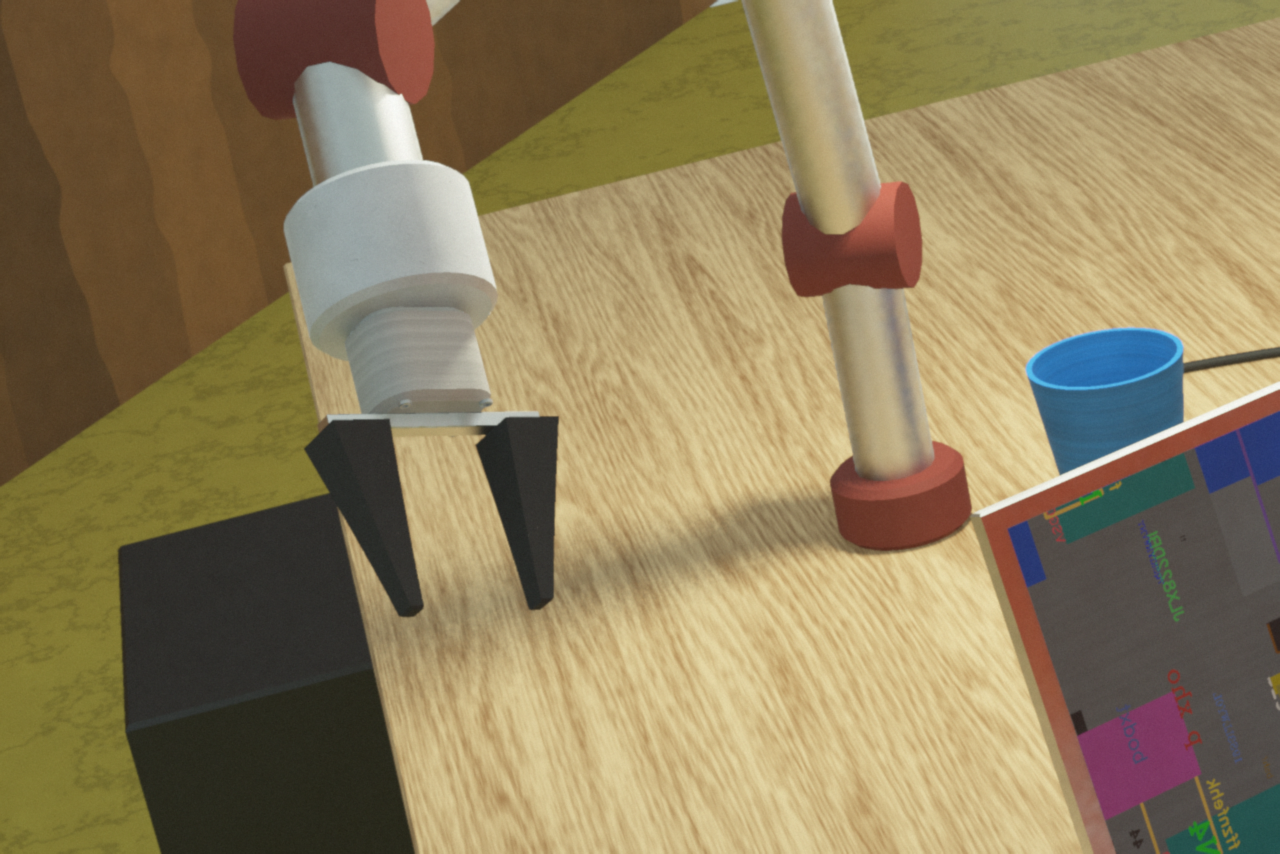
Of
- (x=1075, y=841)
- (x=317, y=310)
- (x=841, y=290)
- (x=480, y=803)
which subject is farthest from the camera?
(x=841, y=290)

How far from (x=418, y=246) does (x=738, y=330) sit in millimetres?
880

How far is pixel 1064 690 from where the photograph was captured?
1.189 meters

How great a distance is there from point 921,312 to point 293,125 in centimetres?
305.6

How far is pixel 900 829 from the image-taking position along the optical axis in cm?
139.0

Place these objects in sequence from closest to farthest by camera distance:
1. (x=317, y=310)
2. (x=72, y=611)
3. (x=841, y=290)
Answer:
1. (x=317, y=310)
2. (x=841, y=290)
3. (x=72, y=611)

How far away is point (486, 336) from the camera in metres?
2.110

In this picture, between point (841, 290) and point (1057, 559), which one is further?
point (841, 290)

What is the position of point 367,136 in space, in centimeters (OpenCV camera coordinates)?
(-10.1, -10.7, 118.3)

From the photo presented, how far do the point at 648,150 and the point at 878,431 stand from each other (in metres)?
3.620

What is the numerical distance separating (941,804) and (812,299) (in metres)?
0.690

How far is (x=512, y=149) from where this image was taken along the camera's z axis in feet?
17.747

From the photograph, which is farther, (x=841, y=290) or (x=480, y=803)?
(x=841, y=290)

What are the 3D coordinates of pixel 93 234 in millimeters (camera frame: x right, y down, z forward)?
(-774, -273, 4530)

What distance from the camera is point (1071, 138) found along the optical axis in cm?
224.8

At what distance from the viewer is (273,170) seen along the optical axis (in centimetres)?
488.8

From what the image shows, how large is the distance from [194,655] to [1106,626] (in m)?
1.377

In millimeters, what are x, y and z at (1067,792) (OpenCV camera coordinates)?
(160, 136, 1193)

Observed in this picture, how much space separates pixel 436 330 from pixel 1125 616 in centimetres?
28.0

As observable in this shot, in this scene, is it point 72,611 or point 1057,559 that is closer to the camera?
point 1057,559

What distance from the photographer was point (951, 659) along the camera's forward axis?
5.026 ft

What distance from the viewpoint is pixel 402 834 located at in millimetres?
2438

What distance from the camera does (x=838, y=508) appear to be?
65.86 inches
